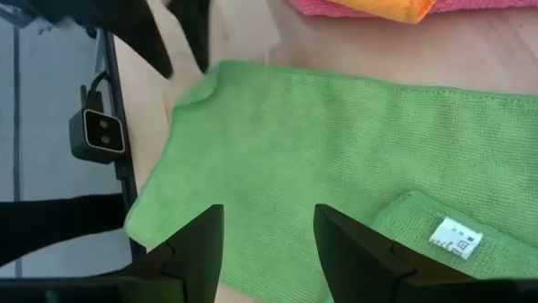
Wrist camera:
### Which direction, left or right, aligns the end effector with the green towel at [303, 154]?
right

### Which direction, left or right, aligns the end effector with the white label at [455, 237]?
right

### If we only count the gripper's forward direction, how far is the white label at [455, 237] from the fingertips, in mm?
54 millimeters

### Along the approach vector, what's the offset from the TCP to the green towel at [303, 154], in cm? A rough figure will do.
13 centimeters

